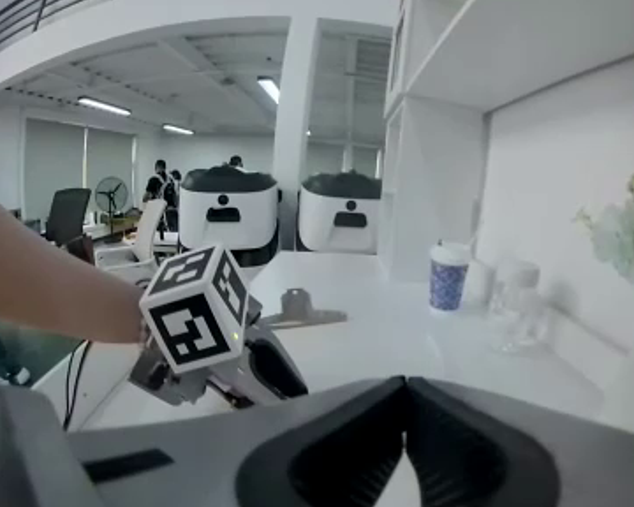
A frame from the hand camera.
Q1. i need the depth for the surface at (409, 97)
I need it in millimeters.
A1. 581 mm

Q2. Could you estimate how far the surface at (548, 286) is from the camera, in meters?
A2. 0.349 m

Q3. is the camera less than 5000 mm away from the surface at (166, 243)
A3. yes

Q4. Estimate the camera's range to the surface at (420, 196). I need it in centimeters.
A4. 64.1 cm

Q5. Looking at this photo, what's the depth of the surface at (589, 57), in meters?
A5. 0.189 m

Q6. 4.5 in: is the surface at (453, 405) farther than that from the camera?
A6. no

